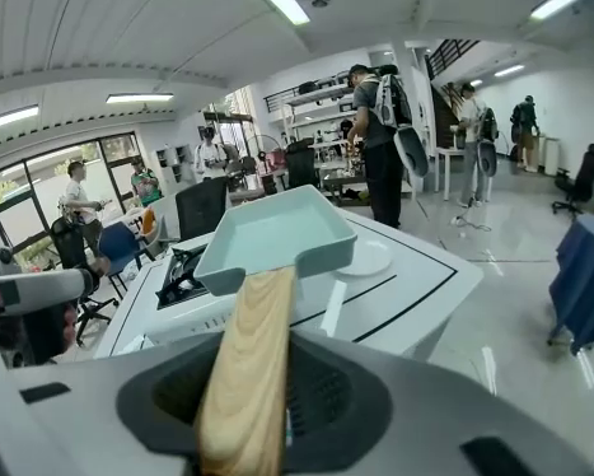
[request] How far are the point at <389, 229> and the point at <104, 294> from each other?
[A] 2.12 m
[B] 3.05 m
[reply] B
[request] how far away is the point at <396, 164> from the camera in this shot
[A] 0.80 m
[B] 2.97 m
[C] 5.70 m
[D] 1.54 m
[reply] D
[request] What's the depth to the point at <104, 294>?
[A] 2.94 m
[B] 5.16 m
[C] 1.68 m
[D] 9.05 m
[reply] C
